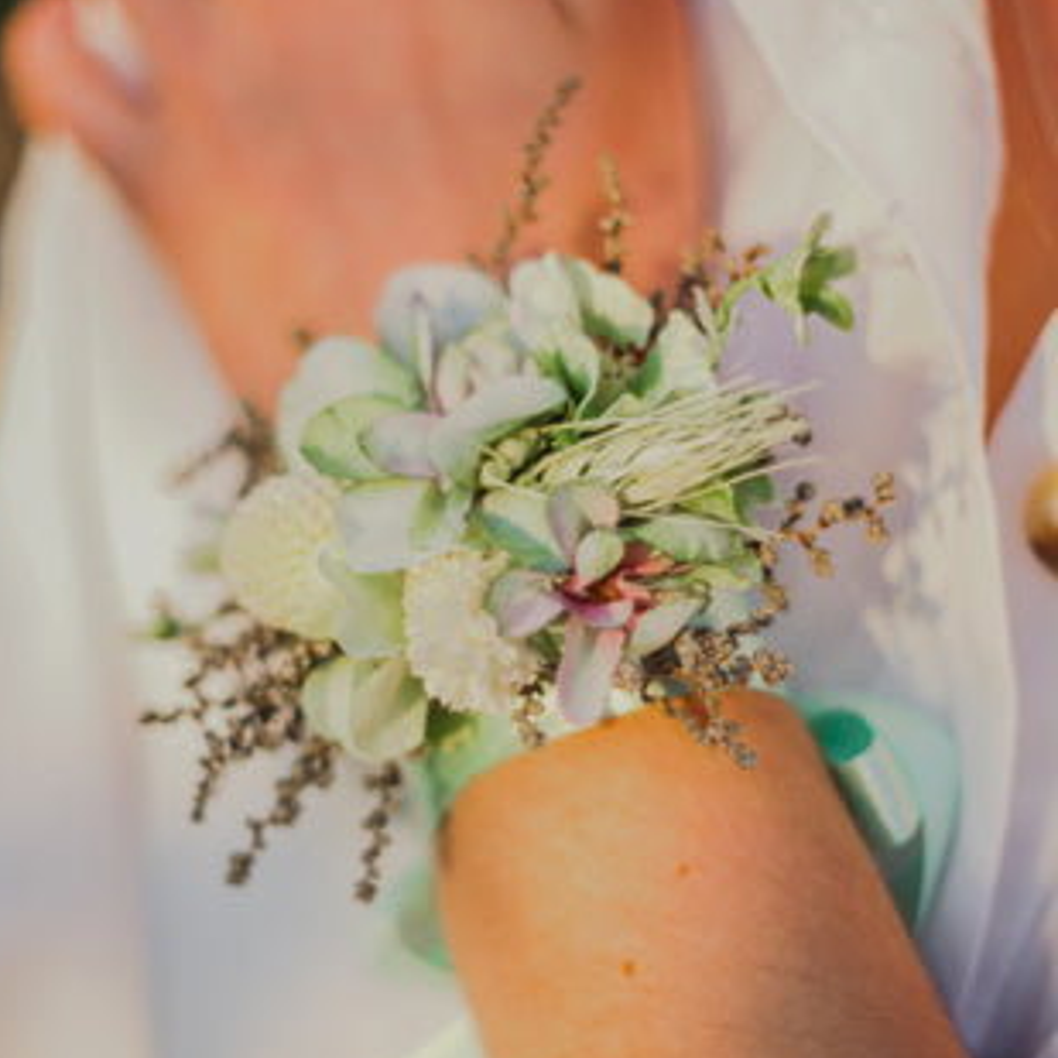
(1) Is the dried berry sprig at (532, 176) less than 70 cm out from the lens?
[A] Yes
[B] No
Solution: [A]
(2) Give me the depth of the white flower at (285, 552).
[A] 9.3 cm
[B] 24.8 cm
[C] 40.6 cm
[D] 15.2 cm
Solution: [C]
(3) Estimate, in the real 3D scene, the distance from the dried berry sprig at (532, 176) to the white flower at (285, 552).
[A] 8.0 cm
[B] 3.7 cm
Solution: [A]
(4) What distance separates the surface at (87, 737) from the camera?
[A] 52.2 cm
[B] 32.2 cm
[C] 84.8 cm
[D] 137.8 cm
Solution: [A]
(5) Camera-to-surface at (648, 556) range?
[A] 38.7 cm
[B] 65.8 cm
Solution: [A]
